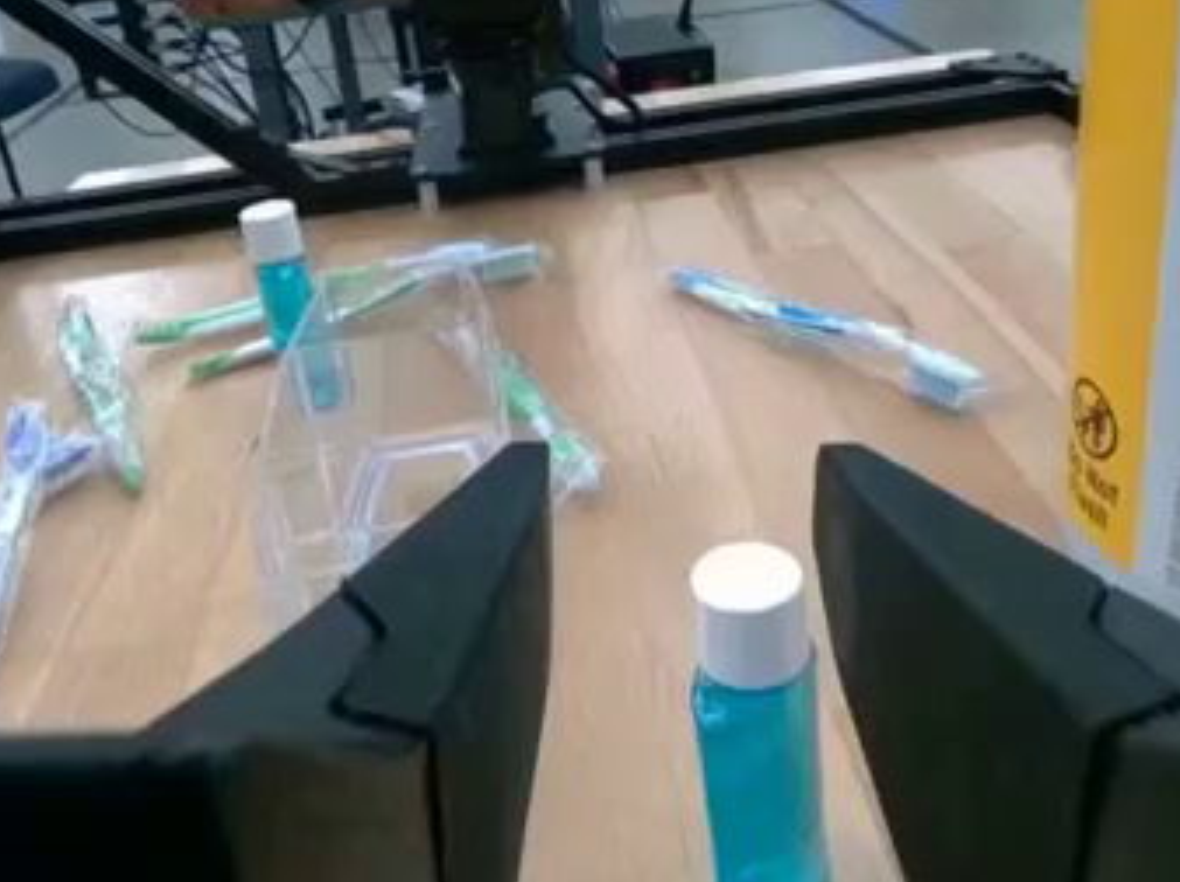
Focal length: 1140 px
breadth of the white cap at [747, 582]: 2 cm
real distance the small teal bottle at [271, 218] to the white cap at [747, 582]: 31 cm
